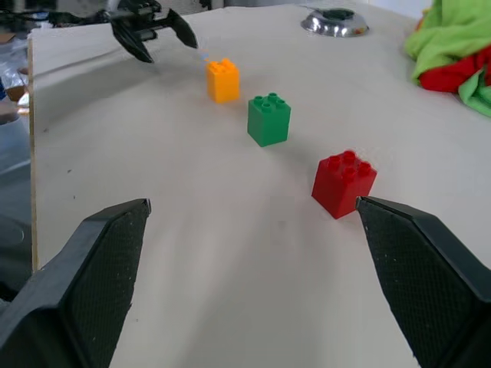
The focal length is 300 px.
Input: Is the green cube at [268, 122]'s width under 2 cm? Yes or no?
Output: No.
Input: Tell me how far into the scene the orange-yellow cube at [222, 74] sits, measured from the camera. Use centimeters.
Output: 35.4 cm.
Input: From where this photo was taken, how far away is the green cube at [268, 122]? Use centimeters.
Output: 29.2 cm.
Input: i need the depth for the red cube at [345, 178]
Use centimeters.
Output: 21.8 cm.
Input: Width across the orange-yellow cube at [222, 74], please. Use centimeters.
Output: 3.9 cm.
